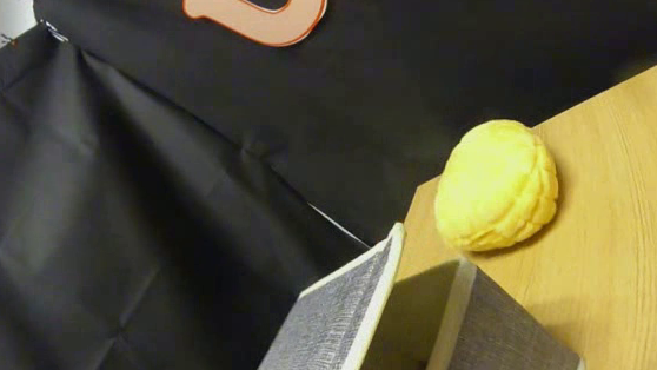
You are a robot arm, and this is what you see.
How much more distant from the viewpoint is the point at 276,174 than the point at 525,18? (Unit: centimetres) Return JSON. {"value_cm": 54.4}
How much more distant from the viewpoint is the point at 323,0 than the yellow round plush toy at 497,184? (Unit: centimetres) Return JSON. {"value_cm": 24.7}
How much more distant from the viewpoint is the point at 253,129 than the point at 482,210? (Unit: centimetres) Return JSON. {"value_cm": 63.0}
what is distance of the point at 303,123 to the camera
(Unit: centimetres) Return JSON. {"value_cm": 89.5}
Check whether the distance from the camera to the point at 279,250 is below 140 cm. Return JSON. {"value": true}
